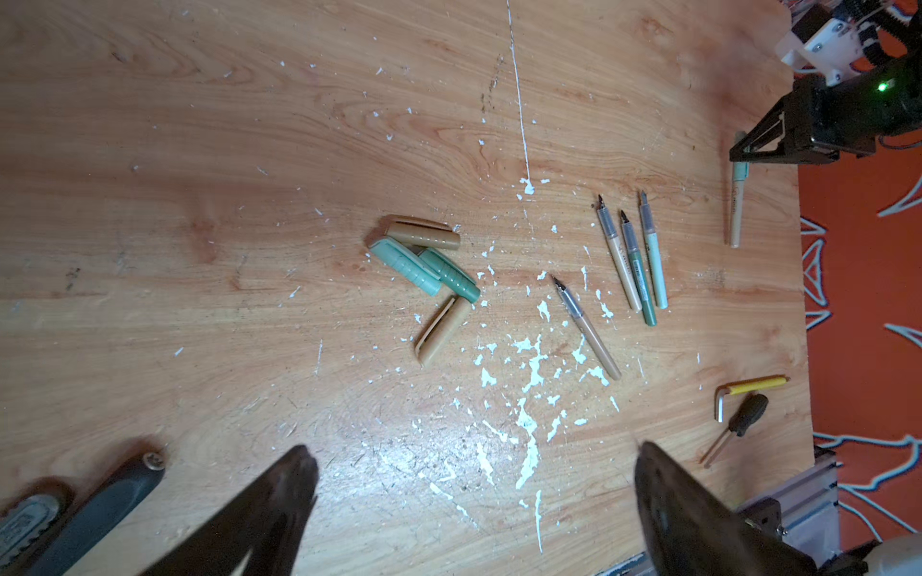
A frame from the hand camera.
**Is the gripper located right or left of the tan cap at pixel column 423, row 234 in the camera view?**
right

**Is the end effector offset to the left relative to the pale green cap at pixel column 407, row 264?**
Nope.

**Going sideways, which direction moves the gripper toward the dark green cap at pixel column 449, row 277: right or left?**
left

